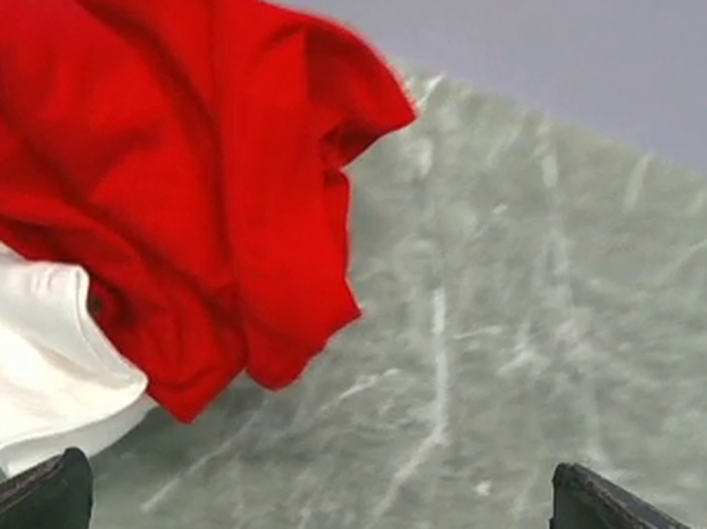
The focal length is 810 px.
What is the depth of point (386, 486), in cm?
46.2
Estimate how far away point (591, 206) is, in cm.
58.4
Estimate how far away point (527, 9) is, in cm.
51.6
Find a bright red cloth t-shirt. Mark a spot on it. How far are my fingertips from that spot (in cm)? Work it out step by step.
Where the fingertips would meet: pixel (317, 481), depth ≈ 14.9 cm
Bright red cloth t-shirt: pixel (148, 125), depth ≈ 29.8 cm
Ahead = object depth - fingertip depth = 29.8 - 14.9 = 14.9 cm
Right of the fingertips ≈ -6.8 cm
Down from the fingertips ≈ -11.3 cm
Straight-line distance = √(ahead² + right² + down²) = √(14.9² + (-6.8)² + (-11.3)²) = 19.9 cm
